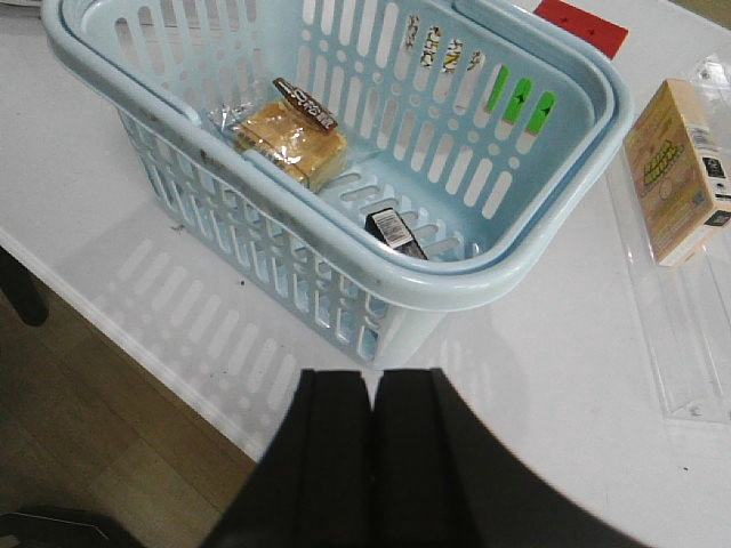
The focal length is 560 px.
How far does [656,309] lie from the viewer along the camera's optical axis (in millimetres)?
485

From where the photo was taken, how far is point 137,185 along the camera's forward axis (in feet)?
1.593

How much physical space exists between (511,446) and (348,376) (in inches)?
12.97

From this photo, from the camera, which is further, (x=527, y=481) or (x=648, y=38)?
(x=648, y=38)

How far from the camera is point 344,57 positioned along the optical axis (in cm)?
47.1

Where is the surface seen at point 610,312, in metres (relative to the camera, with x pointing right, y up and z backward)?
(0.209, -0.043, -0.477)

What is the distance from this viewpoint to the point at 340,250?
0.255 metres

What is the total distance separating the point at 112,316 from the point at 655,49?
678mm

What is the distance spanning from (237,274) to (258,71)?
185 millimetres

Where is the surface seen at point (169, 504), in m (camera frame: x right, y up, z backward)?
(-0.360, -0.455, -1.061)

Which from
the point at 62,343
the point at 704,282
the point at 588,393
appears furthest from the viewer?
the point at 62,343

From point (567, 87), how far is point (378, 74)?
16.0 centimetres

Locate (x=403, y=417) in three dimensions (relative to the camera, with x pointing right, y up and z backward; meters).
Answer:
(0.007, -0.027, -0.098)

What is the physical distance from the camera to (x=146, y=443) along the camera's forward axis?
111.5 cm

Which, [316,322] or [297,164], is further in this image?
[297,164]

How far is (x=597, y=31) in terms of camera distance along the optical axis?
0.545 metres

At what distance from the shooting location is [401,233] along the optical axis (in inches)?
16.37

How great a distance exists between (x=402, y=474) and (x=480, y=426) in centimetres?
1.6

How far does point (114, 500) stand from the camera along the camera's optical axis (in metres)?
1.052

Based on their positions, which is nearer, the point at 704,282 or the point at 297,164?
the point at 297,164

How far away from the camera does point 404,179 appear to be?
0.510 meters

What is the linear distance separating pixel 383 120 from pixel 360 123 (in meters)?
0.021

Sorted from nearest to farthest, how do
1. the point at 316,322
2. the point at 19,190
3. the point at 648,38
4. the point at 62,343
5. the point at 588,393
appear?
the point at 316,322, the point at 588,393, the point at 19,190, the point at 648,38, the point at 62,343
